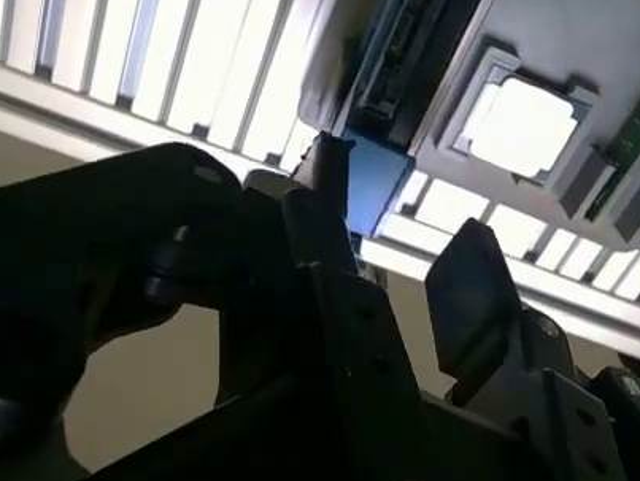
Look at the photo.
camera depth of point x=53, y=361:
6.7 centimetres
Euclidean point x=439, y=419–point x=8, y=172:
33.7 centimetres
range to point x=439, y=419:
8.2 centimetres
